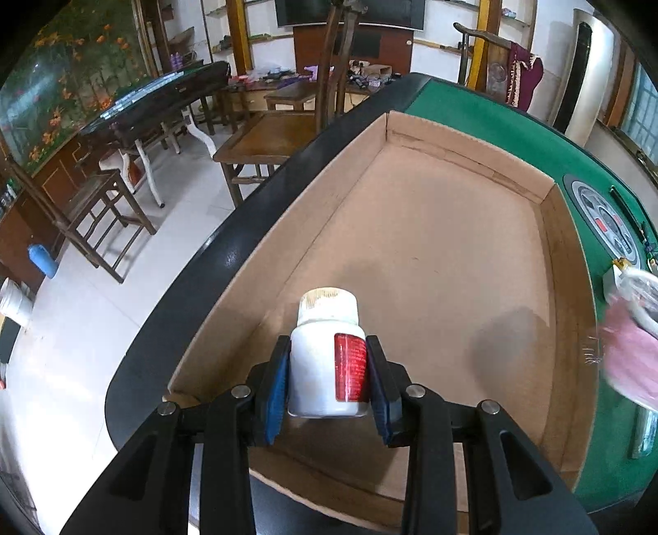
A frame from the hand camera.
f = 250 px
In this photo, of the cardboard tray seen at (411, 231) and pixel (204, 368), the one closer to the camera is pixel (204, 368).
By my estimate, pixel (512, 391) is 11 cm from the camera.
Ranking pixel (289, 160) and pixel (221, 344) by depth, the farther comes out as pixel (289, 160).
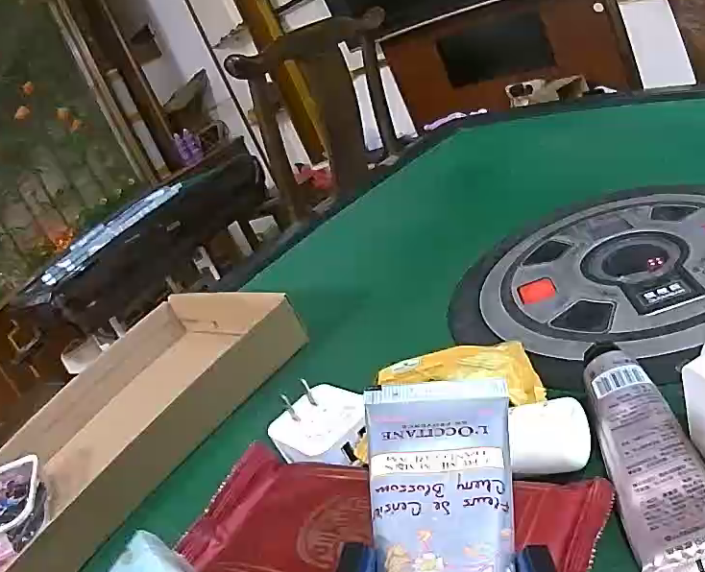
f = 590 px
In this photo, of pixel (241, 561) and the hand-cream tube seen at (444, 560), the one closer to the camera is the hand-cream tube seen at (444, 560).
By my estimate, pixel (470, 403) is 14 cm from the camera.
Ranking pixel (458, 30) and pixel (631, 281) by depth, the farther comes out as pixel (458, 30).
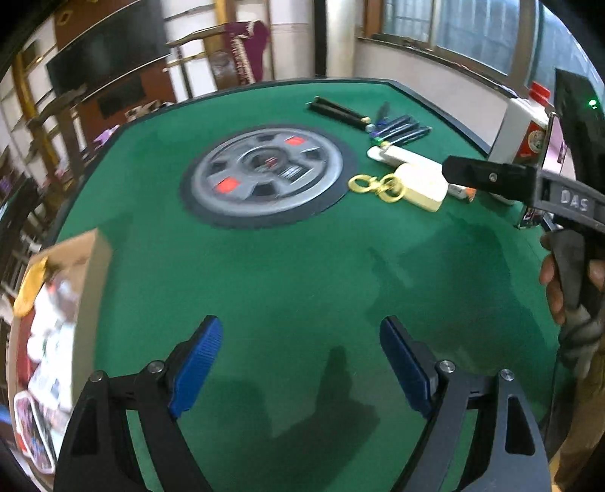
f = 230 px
In this photo, of pixel (210, 186) and pixel (408, 248), the one closer to the camera is pixel (408, 248).
By my estimate, the table seen at (287, 273) is 19 cm from the camera.
Ranking pixel (123, 153) and pixel (249, 252) by depth, the farther comes out as pixel (123, 153).
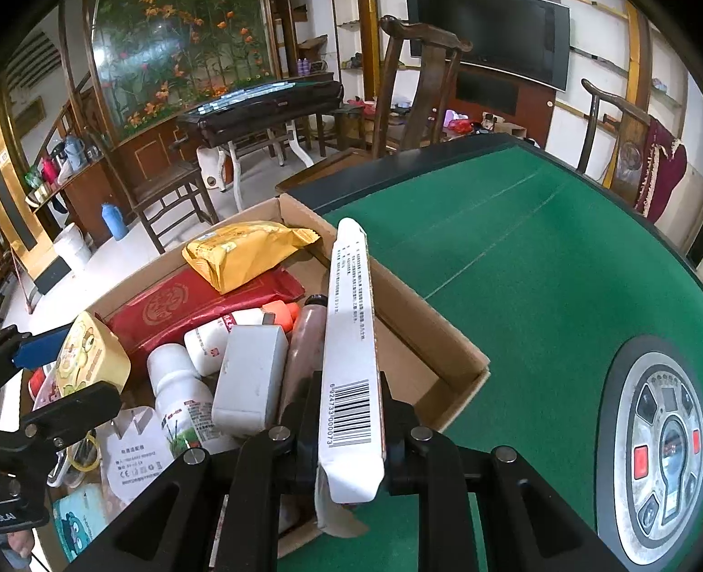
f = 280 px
In this photo, of the long white barcoded carton seen at (350, 337) and the yellow snack packet seen at (245, 251), the one closer to the camera is the long white barcoded carton.
By my estimate, the white block seen at (252, 374) is 10 cm from the camera.
Ranking pixel (463, 415) and pixel (257, 207) by depth, the farther comes out as pixel (257, 207).
